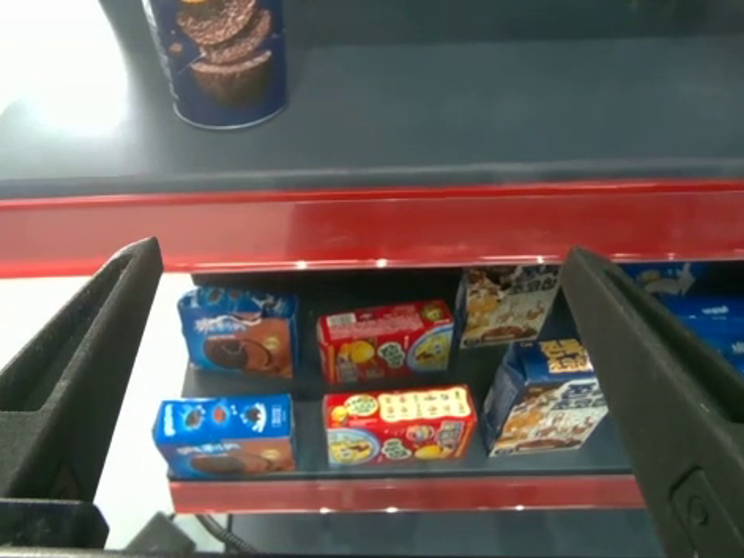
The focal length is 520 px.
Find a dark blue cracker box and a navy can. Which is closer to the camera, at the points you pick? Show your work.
Dark blue cracker box: at (223, 435), depth ≈ 48.8 cm
Navy can: at (219, 37), depth ≈ 24.0 cm
Comparison: 24.0 < 48.8
Closer: navy can
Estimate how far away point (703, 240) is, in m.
0.252
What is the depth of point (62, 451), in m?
0.080
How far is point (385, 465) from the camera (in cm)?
54.4
